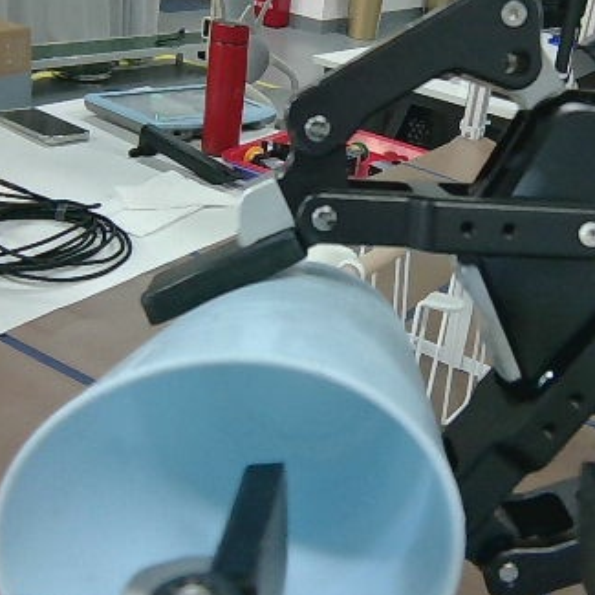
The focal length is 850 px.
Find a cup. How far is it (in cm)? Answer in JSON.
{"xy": [308, 326], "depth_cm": 15.4}
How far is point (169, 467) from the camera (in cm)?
18.6
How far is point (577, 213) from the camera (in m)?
0.18
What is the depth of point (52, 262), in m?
0.98
